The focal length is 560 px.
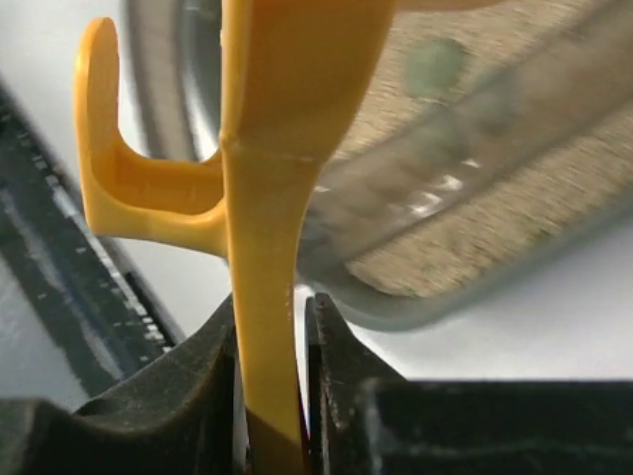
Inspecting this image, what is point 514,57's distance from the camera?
0.940 ft

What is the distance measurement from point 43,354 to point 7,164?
193mm

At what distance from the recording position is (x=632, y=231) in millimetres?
286

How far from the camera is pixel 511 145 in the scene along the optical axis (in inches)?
11.28

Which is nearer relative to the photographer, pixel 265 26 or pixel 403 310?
pixel 265 26

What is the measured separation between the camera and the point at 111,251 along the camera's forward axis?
1.592ft

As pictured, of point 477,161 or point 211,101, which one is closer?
point 477,161

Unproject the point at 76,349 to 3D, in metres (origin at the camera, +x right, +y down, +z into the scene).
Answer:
(-0.224, 0.104, 0.516)

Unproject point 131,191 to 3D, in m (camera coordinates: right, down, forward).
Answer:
(-0.046, -0.011, 0.137)

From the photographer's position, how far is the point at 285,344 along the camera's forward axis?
0.093 m

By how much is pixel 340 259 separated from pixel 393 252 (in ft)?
0.102

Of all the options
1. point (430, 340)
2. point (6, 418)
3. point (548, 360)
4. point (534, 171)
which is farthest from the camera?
point (430, 340)

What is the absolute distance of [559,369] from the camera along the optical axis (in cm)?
31.1

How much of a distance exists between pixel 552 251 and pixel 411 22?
0.148 metres

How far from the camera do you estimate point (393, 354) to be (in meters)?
0.358

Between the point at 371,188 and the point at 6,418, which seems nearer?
the point at 6,418

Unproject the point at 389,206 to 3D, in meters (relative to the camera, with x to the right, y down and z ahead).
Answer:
(0.042, -0.018, 0.325)

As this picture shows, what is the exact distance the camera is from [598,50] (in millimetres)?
265

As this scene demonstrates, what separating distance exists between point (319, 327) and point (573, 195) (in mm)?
209

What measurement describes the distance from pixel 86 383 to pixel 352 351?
48.1 centimetres

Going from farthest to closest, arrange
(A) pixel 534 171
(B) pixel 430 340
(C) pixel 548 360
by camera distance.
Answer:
(B) pixel 430 340, (C) pixel 548 360, (A) pixel 534 171

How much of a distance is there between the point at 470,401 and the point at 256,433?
0.217 ft

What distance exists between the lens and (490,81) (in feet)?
0.943
